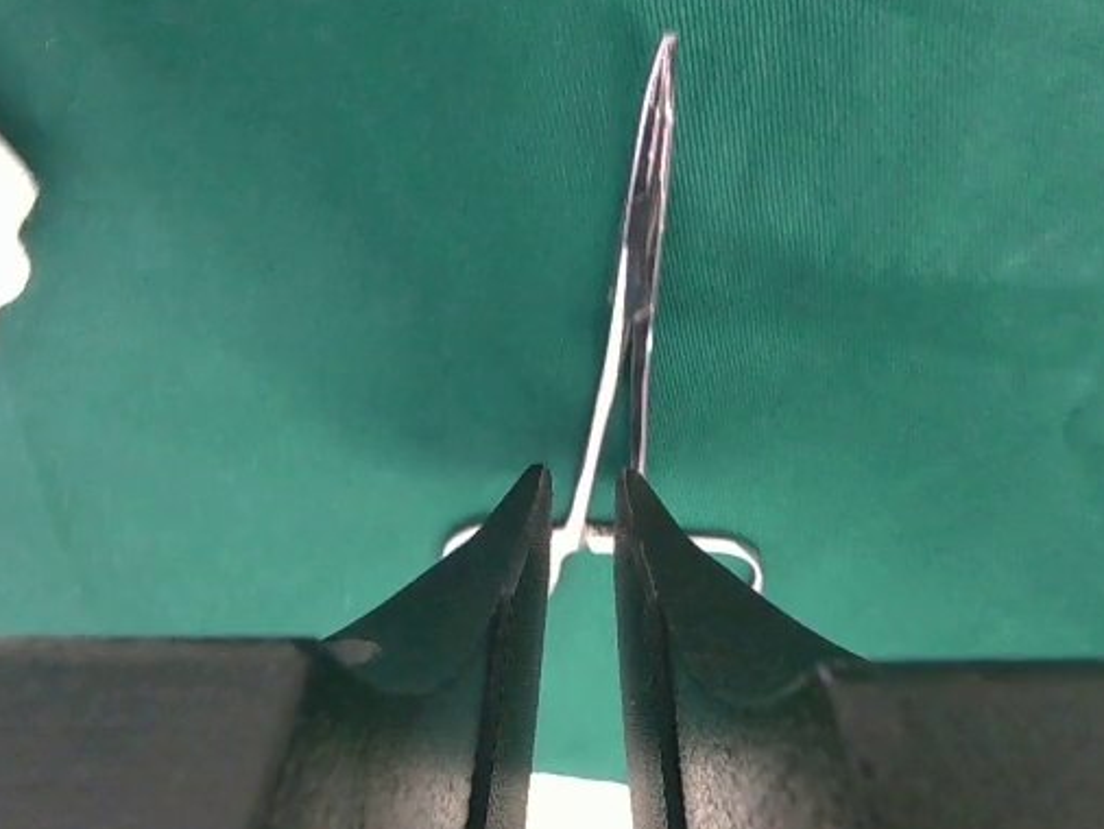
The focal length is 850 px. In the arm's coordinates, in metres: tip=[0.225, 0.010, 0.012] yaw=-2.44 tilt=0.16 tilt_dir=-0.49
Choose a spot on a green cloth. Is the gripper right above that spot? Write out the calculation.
Green cloth: at (315, 90)
Spot straight below the gripper: (583, 476)
Gap right in the picture ~ -0.034 m
Gap up in the picture ~ 0.071 m
Picture right, in the arm's axes = (cos(yaw), sin(yaw)) = (cos(-2.44), sin(-2.44)) = (-0.764, -0.645)
Picture up, in the arm's axes = (-sin(yaw), cos(yaw)) = (0.645, -0.764)
Move = gap right * picture right + gap up * picture up = -0.034 * (-0.764, -0.645) + 0.071 * (0.645, -0.764) = (0.072, -0.032) m
Target = tip + move = (0.225, 0.010) + (0.072, -0.032) = (0.297, -0.022) m
Length of the move = sqrt(0.072**2 + (-0.032)**2) = 0.079 m
Lined up (within 0.02 m)? 0.079 >= 0.02, so no
